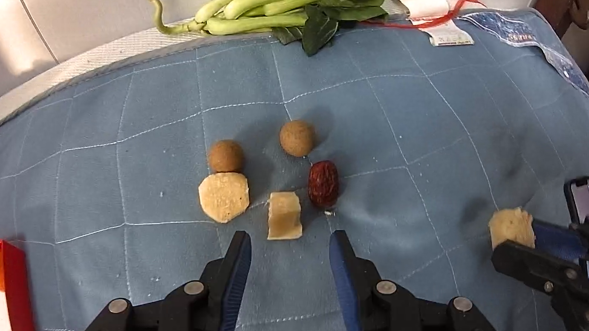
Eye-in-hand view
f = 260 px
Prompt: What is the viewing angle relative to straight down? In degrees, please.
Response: 25 degrees

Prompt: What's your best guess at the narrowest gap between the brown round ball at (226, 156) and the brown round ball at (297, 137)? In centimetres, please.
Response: 2.4 centimetres

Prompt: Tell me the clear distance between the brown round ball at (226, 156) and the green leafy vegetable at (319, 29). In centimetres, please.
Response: 10.4 centimetres

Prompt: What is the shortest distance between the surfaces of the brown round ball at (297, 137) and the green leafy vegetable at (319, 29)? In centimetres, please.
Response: 7.9 centimetres

